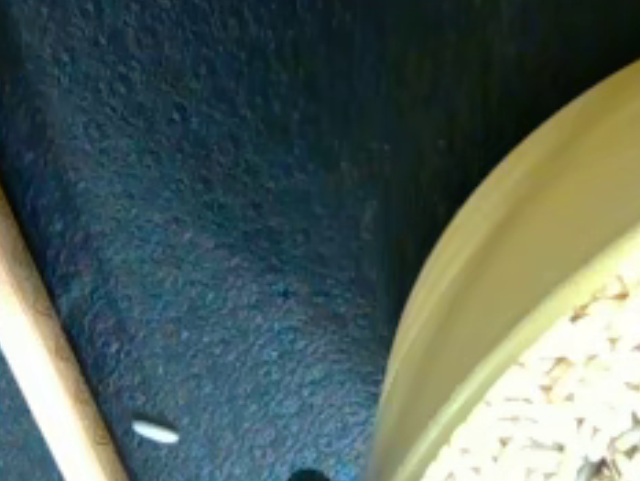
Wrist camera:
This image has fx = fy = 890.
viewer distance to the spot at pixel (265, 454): 12.8 cm.
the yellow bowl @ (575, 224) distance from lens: 7.7 cm.
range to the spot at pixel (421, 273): 10.7 cm.
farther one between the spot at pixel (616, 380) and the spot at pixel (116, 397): The spot at pixel (116, 397).
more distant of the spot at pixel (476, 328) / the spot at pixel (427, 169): The spot at pixel (427, 169).
